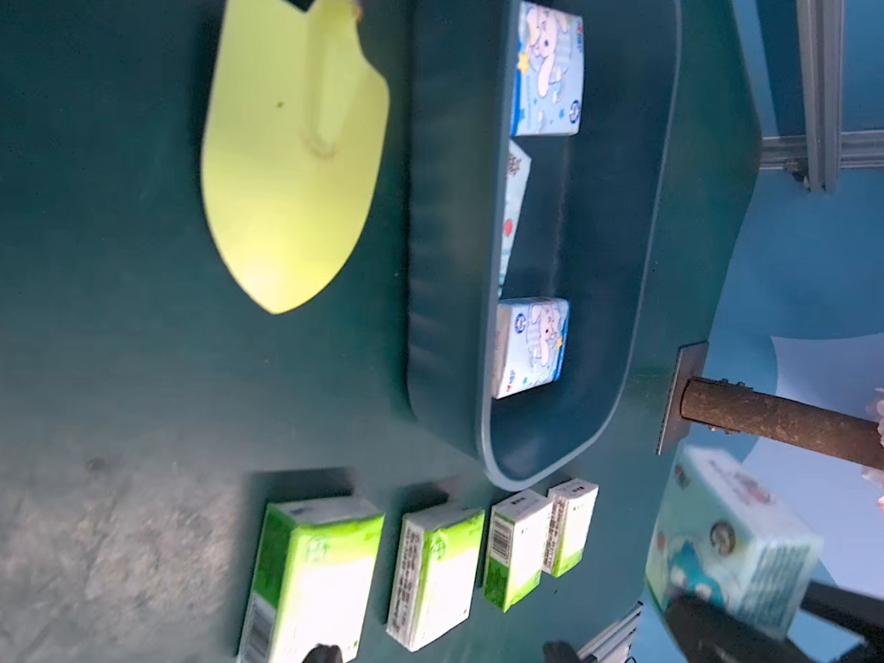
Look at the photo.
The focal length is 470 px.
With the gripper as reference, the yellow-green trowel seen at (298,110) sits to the left.
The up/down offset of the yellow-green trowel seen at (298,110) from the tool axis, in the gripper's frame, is 3.5 inches up.
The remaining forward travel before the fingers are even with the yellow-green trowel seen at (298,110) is 5.1 inches.
